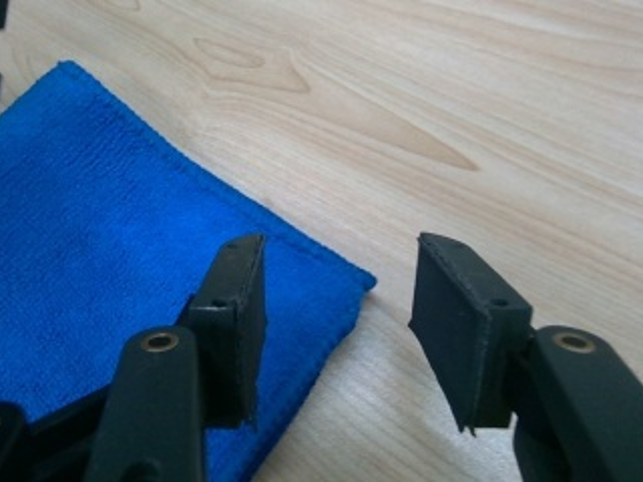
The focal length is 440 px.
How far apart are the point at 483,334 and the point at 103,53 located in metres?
0.200

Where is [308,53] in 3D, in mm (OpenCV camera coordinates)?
(-6, -80, 184)

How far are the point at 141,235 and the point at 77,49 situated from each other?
112 millimetres

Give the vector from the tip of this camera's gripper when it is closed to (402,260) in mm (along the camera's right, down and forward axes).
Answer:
(22, 0, 31)

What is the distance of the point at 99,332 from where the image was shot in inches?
5.19

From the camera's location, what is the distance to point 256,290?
0.081m

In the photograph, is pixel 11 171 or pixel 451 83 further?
pixel 451 83

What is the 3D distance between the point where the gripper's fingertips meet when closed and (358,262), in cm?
3.2

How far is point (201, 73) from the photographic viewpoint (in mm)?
183

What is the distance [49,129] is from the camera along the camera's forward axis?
146 mm

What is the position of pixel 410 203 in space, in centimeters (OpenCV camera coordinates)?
(3.1, -1.3, 15.2)

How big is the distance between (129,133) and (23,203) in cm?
4.3

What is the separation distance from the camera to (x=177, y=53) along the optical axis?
18.9cm

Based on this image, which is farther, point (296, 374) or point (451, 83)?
point (451, 83)

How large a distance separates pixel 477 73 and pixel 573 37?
4.5cm

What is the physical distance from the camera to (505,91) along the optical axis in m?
0.171

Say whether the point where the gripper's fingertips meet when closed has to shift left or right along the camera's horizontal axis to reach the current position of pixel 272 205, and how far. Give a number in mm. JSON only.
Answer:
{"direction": "left", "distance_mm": 22}

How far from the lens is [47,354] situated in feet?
0.424

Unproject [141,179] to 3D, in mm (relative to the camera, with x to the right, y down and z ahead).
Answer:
(-62, -21, 149)

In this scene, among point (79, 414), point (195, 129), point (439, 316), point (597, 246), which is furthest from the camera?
point (195, 129)

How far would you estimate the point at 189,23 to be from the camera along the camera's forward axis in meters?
0.197

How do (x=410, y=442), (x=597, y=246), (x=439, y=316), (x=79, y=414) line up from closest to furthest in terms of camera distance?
(x=79, y=414) → (x=439, y=316) → (x=410, y=442) → (x=597, y=246)

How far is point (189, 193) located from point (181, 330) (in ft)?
0.288

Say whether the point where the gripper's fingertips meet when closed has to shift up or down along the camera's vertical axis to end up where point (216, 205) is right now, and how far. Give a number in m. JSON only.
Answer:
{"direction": "up", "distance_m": 0.018}

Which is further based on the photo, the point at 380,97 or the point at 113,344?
the point at 380,97

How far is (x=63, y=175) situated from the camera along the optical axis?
14.6 centimetres

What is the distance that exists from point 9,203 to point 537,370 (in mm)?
162
